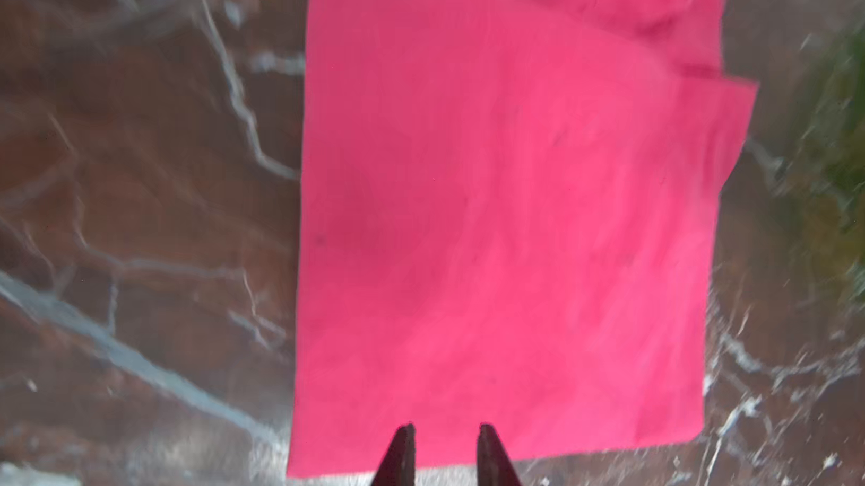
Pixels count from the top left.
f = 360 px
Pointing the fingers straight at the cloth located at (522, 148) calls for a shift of 3.9 centimetres to the right and 4.9 centimetres up.
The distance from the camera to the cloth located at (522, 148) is 17.0 centimetres.
